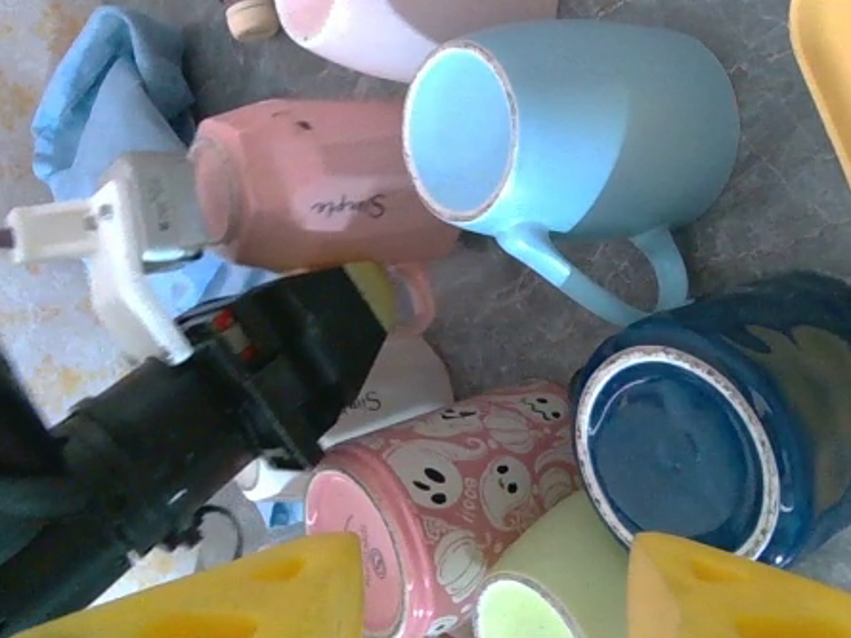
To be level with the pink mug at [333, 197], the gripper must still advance 220mm.
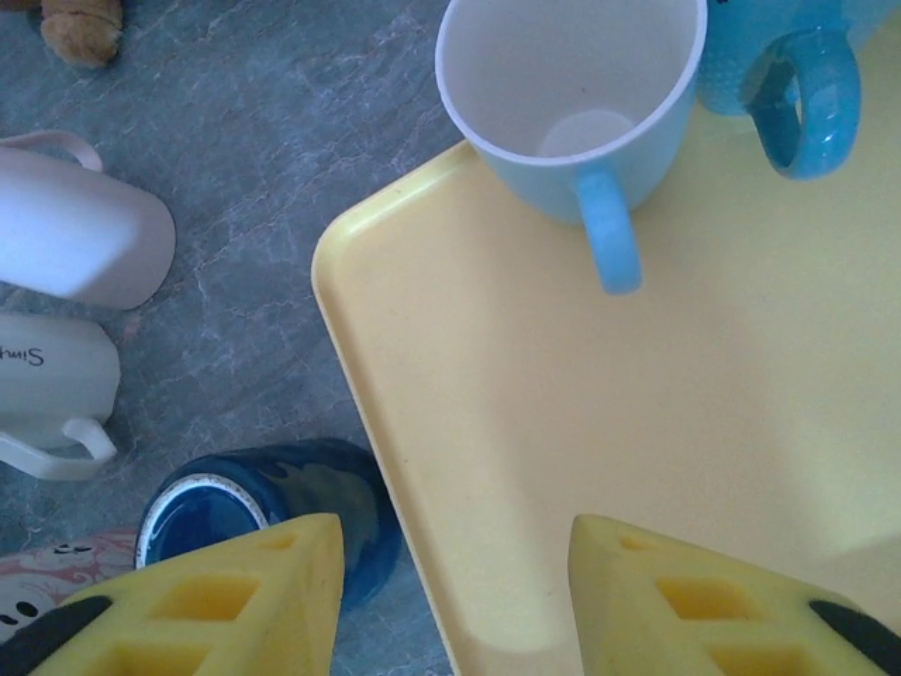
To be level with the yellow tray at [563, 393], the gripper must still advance 150mm.
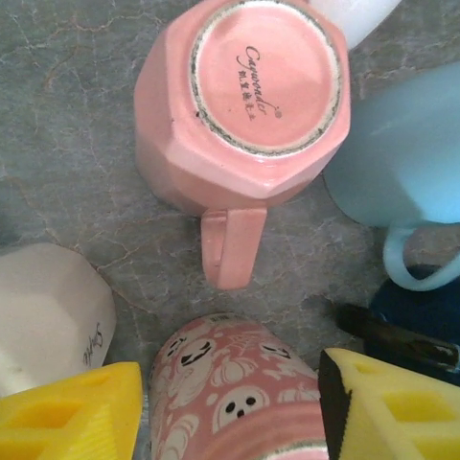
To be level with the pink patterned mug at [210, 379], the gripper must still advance 38mm.
